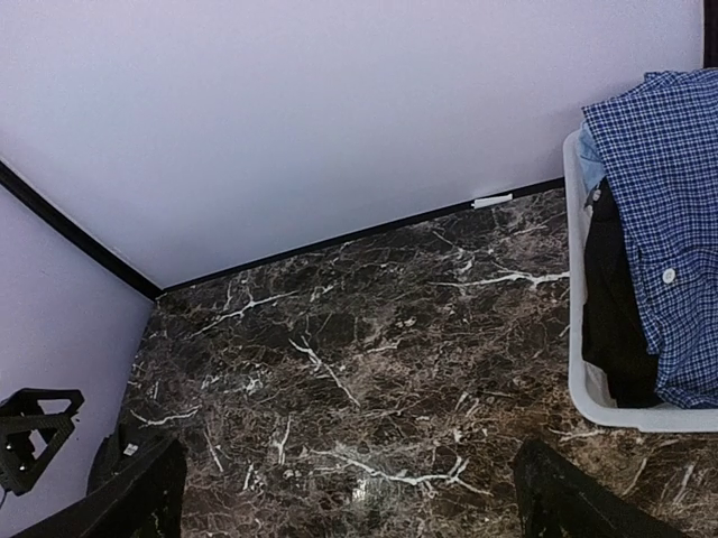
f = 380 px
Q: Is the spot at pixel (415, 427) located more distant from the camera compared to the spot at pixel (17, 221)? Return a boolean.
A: False
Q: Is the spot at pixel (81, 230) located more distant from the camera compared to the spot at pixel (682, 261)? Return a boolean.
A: True
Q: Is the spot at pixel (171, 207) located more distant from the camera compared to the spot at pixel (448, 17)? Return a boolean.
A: True
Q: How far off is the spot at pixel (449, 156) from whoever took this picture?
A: 51.8 cm
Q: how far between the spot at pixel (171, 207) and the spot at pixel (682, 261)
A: 74.3 cm
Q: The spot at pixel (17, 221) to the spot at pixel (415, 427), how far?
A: 86.3 cm
